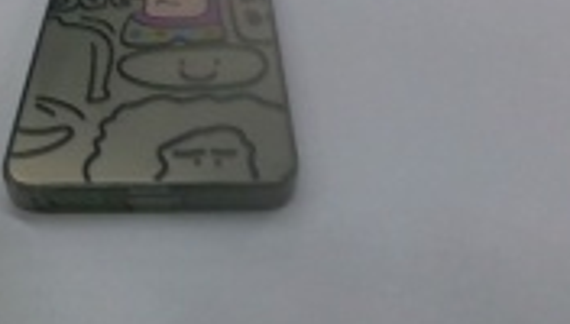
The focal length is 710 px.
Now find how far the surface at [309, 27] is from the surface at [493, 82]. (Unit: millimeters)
Around 65 millimeters.
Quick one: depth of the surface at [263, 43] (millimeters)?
Around 227 millimeters.
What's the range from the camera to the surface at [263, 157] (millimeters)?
Around 192 millimeters.
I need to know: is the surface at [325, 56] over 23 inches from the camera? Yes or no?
No.
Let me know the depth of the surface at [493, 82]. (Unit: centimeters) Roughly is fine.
Around 24 centimeters.
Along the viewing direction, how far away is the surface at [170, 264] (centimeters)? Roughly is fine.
Around 18 centimeters.
